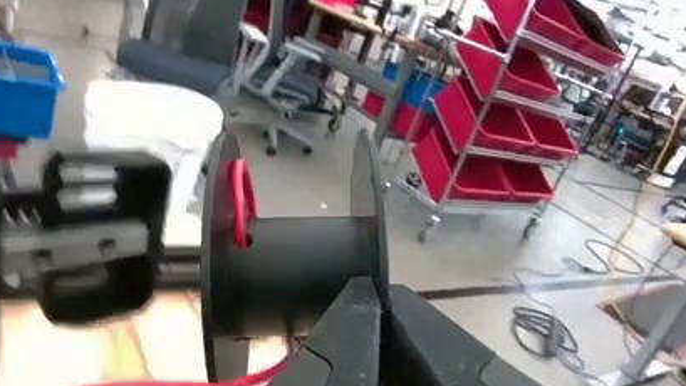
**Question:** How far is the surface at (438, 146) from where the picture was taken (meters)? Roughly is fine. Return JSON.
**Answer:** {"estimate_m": 3.26}

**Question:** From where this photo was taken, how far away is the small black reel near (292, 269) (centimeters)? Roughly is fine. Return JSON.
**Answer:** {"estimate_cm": 12}

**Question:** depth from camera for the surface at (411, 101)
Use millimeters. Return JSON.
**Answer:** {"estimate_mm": 3556}

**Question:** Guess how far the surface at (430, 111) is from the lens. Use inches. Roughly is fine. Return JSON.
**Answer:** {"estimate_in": 134}

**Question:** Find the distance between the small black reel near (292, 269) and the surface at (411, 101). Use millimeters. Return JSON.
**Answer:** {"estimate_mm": 3522}

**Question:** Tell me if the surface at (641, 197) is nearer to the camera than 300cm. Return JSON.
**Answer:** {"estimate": false}

